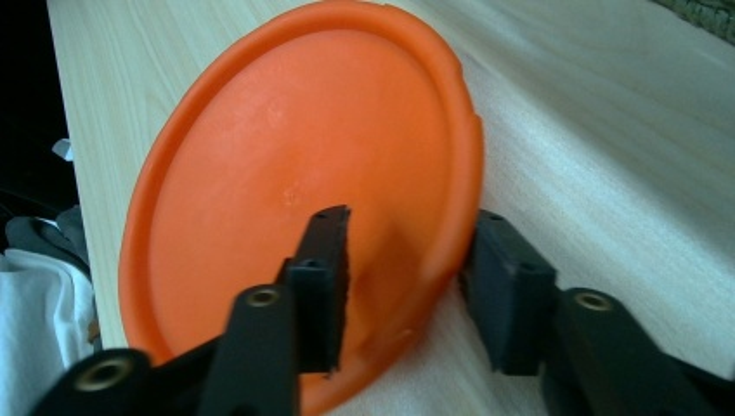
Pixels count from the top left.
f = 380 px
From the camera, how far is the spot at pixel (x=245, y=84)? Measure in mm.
~164 mm
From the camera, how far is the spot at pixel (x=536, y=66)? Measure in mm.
~120 mm
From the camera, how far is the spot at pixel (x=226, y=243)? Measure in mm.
~137 mm
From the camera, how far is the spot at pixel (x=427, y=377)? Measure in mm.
~108 mm
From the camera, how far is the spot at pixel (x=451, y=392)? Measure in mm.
~104 mm
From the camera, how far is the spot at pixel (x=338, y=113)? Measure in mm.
~130 mm
